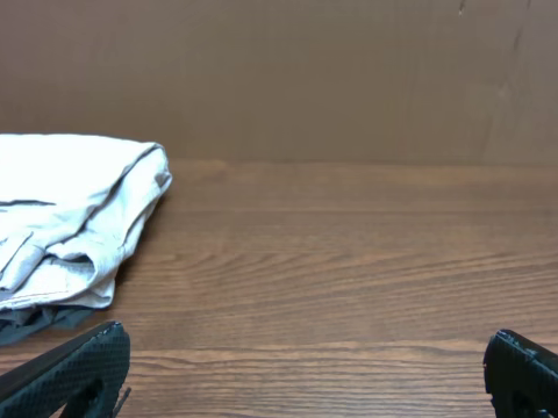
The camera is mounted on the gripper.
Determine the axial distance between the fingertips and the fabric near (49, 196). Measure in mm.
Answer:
251 mm
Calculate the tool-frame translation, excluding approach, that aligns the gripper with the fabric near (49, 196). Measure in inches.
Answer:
Left by 9.7 in and down by 2.8 in
